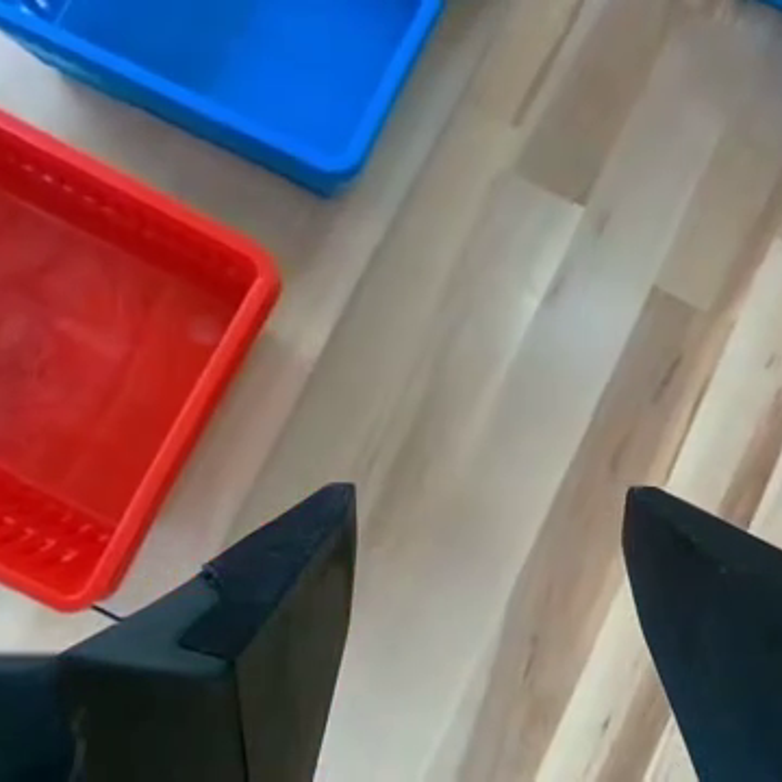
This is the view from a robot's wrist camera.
Whether the red basket at pixel x=3, y=313 is to the gripper's right. Write 1 for yes and 0 for no.
0
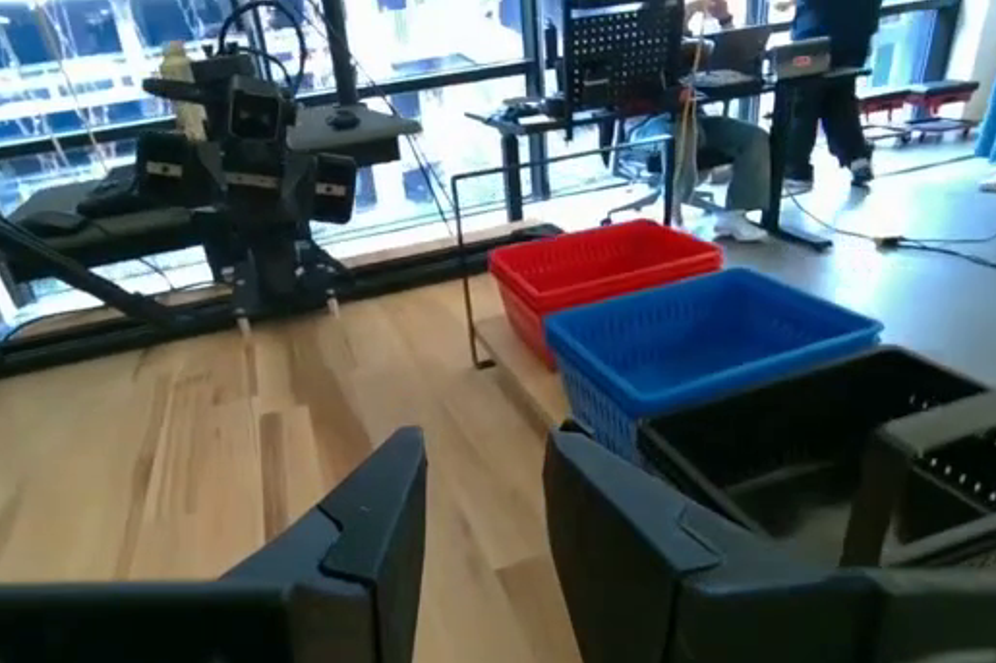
Whether the black basket at pixel x=759, y=451 is to the gripper's right. Write 1 for yes and 0 for no.
1
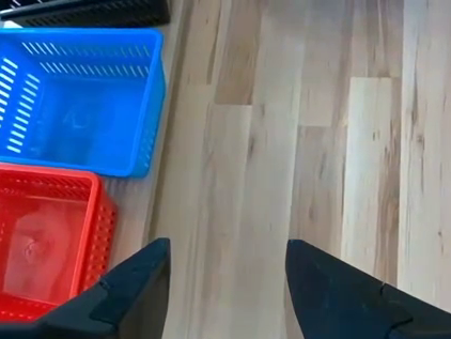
Whether the black basket at pixel x=28, y=17 is to the gripper's right. Write 1 for yes and 0 for no.
0
